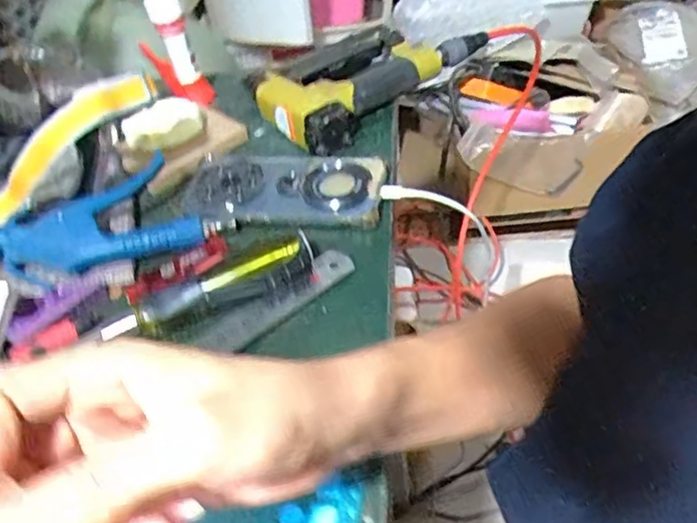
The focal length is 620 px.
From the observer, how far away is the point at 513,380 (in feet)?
1.039

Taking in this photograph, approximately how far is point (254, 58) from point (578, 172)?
71.6cm

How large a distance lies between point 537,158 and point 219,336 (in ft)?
3.046

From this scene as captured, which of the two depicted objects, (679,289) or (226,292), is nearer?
(679,289)

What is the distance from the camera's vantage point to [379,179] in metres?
0.503

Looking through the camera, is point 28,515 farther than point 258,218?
No

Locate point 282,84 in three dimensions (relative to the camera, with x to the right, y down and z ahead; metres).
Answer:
(-0.061, -0.166, 0.580)

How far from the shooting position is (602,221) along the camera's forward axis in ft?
1.050

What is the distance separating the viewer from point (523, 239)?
1435 mm

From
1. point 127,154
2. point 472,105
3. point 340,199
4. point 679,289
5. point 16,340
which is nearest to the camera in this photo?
point 679,289

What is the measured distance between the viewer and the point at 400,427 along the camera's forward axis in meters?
0.262

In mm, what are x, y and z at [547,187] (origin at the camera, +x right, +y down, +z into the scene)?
(399, -148, 1233)

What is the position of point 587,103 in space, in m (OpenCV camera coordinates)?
(0.469, -0.310, 1.206)

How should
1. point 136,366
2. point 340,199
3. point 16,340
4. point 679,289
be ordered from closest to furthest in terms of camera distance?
point 136,366, point 679,289, point 16,340, point 340,199

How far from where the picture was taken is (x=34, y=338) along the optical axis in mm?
418

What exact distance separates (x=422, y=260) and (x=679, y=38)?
0.737 m

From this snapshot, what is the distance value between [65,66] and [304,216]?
376 millimetres

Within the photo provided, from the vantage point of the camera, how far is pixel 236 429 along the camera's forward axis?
0.195m

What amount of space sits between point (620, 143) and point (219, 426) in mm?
1206

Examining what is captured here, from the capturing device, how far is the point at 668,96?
1.264 m

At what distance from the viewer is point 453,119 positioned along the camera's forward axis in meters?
1.209

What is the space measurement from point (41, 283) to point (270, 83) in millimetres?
266
